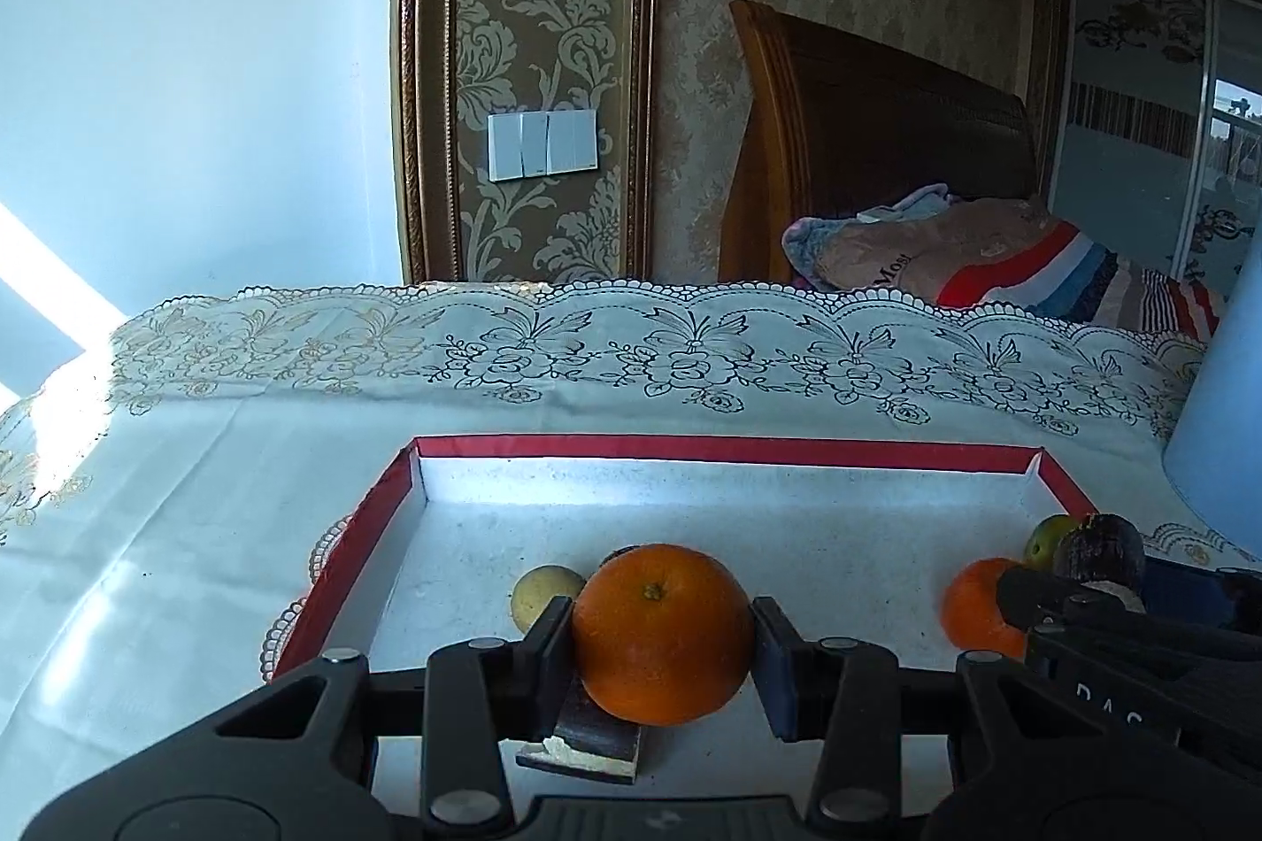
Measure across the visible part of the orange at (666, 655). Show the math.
Physical size ≈ 3.9 cm
Edge pixels: (648, 545), (678, 723)
Size in the image = √((678 − 648)² + (723 − 545)²) = 181 px
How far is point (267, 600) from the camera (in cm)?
24.0
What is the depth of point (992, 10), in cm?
174.6
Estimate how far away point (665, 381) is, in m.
0.43
